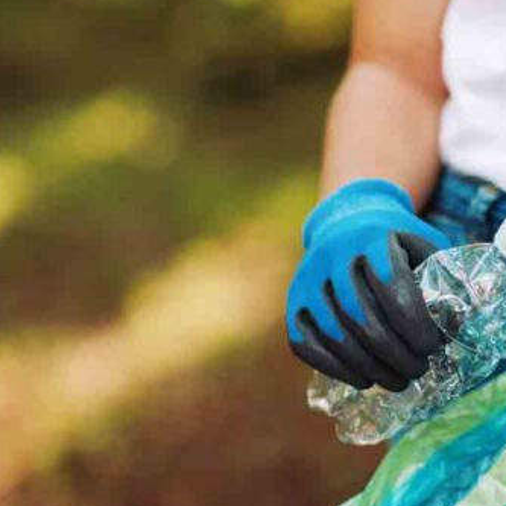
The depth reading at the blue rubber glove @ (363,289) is 1.42 m.
